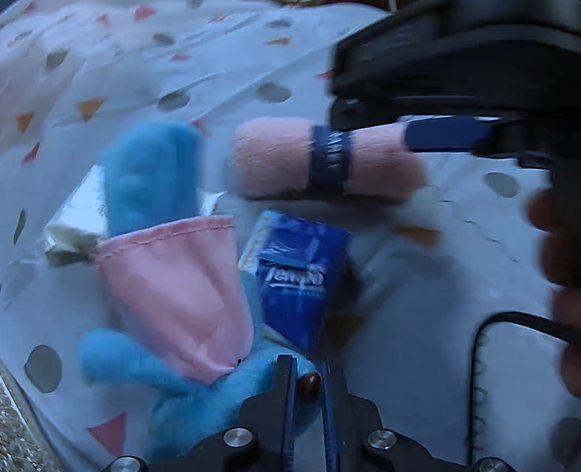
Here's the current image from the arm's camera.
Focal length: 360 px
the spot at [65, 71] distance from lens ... 30 cm
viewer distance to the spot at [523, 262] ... 21 cm
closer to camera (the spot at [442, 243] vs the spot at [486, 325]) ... The spot at [486, 325]
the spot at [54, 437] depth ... 15 cm
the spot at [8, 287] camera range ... 20 cm
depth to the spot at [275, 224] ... 20 cm
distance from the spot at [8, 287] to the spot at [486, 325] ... 32 cm
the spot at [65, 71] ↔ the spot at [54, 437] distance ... 34 cm
